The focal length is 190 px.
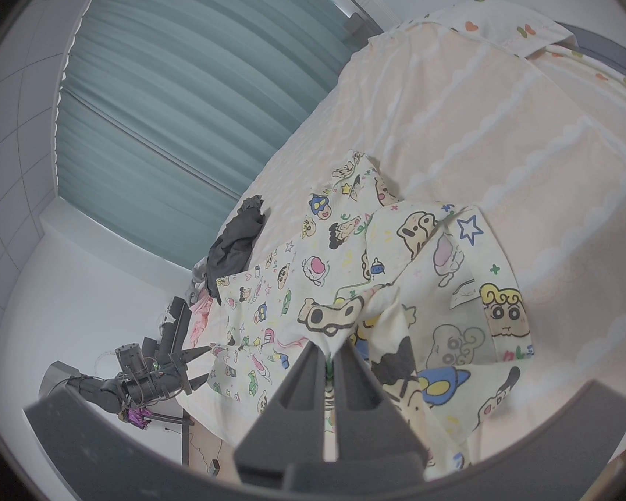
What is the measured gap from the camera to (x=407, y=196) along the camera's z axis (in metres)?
0.206

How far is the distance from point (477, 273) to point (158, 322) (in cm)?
304.6

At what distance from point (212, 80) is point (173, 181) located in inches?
39.00

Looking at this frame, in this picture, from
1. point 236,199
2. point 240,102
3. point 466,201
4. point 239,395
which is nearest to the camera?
point 466,201

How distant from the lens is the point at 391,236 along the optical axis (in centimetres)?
17.9

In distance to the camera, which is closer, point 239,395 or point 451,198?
point 451,198

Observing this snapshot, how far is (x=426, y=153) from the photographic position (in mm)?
199

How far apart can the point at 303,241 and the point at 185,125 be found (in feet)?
5.408

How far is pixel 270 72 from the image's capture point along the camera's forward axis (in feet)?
3.269

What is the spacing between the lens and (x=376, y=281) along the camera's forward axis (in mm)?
194

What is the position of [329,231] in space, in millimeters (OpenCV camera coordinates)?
(27, -30, 306)

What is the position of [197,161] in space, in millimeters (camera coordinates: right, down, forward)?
(-1037, -770, 1435)

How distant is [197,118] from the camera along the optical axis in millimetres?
1167

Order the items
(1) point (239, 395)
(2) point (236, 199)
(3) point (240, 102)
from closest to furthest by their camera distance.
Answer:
(1) point (239, 395) < (3) point (240, 102) < (2) point (236, 199)

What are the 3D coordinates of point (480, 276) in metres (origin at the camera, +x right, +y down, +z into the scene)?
(0.134, 0.023, 0.120)

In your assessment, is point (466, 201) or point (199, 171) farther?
point (199, 171)

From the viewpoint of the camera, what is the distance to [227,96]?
1.084 meters

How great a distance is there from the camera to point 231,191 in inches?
66.75

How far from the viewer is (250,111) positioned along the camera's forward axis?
119.6 cm

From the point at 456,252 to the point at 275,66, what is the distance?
5.133 feet

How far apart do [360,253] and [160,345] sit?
108.90 inches

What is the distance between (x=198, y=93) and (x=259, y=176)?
83.4cm

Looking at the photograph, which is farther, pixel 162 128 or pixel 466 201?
pixel 162 128
